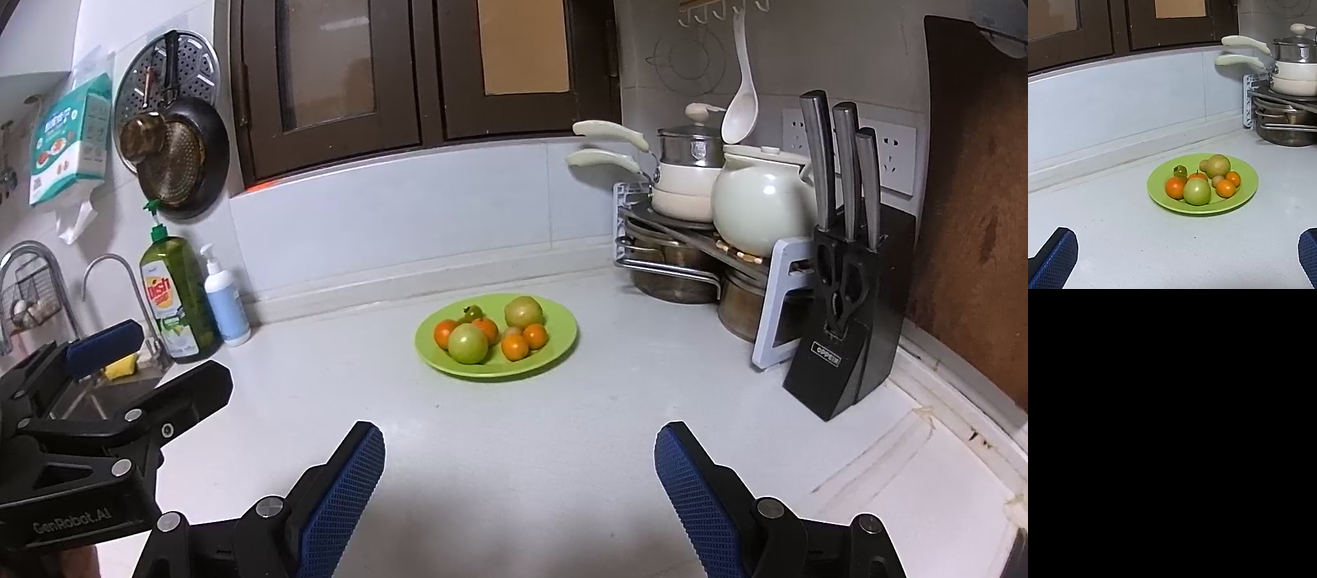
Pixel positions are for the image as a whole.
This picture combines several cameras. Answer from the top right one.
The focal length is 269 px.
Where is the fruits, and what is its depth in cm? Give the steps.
Position in the image: (1196, 191)
Edges: (1197, 177), (1197, 206)
Size in pixels = 206 - 177 = 29 px
Actual size ≈ 5.0 cm
Depth = focal length * actual size / size in pixels = 269 * 5.0 / 29 = 46.4 cm
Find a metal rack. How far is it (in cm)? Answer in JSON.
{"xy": [1296, 106], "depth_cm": 60.4}
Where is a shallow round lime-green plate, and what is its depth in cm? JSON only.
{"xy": [1246, 180], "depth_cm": 52.1}
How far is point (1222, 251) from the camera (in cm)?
37.5
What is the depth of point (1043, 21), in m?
0.520
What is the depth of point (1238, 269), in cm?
34.1
